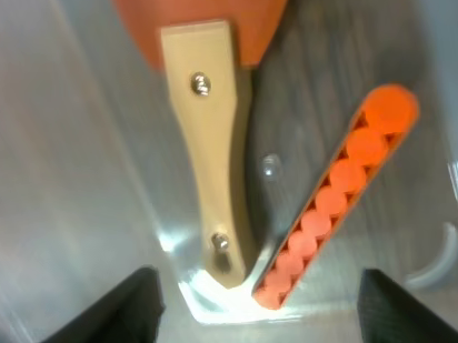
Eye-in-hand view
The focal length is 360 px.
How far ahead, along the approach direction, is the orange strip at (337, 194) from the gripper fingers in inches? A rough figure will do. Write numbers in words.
Two inches
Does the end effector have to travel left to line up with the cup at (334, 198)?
Not found
